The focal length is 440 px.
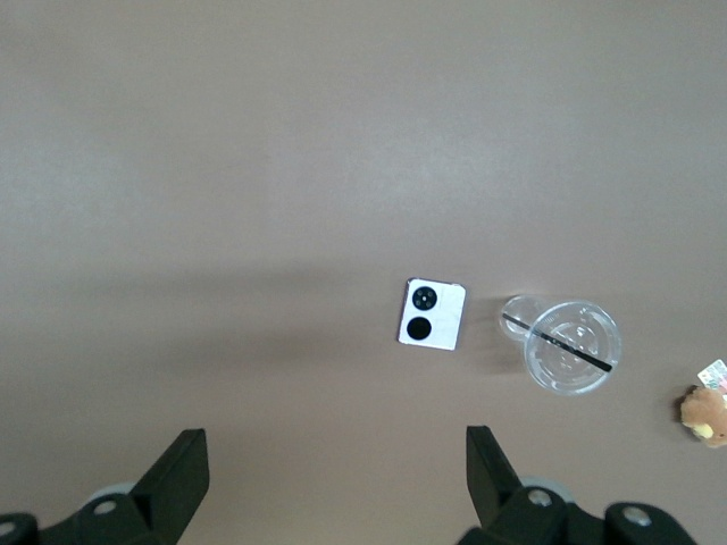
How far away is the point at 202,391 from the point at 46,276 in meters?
0.248

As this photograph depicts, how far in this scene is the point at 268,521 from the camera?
1.993 feet

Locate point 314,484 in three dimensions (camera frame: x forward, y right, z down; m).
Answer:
(0.601, -0.072, 0.289)

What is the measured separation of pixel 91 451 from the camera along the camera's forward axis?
58.9 centimetres

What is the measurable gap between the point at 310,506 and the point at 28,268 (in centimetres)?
48.7

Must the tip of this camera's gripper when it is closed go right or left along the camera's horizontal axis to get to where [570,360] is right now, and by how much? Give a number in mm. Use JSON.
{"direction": "right", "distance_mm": 221}

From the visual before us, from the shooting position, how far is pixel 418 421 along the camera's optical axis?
1.943 ft

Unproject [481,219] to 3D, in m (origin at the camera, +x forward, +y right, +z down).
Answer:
(0.559, 0.146, -0.070)

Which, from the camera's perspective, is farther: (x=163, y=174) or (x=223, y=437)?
(x=223, y=437)

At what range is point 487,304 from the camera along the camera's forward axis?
1.882ft

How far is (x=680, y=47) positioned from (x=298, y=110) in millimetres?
475

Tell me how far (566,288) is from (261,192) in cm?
41.1

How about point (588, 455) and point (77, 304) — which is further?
point (588, 455)

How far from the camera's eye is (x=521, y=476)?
60.4cm

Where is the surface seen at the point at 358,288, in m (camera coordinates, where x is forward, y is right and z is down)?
(0.568, -0.010, 0.019)

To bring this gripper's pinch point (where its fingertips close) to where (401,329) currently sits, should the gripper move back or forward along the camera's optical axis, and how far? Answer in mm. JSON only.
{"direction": "forward", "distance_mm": 404}

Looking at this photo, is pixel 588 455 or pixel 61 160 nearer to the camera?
pixel 61 160

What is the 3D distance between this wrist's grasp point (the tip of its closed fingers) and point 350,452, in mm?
469

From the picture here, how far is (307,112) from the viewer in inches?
21.21

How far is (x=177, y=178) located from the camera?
546mm

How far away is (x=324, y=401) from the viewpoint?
23.08 inches

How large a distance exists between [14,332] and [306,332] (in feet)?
1.247

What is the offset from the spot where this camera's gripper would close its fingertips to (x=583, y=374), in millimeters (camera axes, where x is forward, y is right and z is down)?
(276, 229, 41)

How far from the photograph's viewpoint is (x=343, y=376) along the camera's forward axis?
58.2 centimetres

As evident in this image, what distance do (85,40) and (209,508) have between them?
62.2 cm
